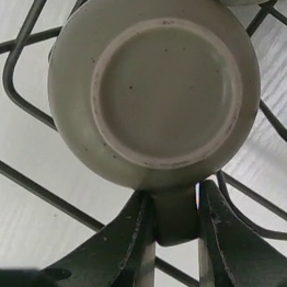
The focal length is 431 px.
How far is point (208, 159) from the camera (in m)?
0.12
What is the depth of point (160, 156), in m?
0.12
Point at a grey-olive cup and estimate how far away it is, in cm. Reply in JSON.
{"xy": [150, 87], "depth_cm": 11.8}
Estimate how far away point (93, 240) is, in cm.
9.4
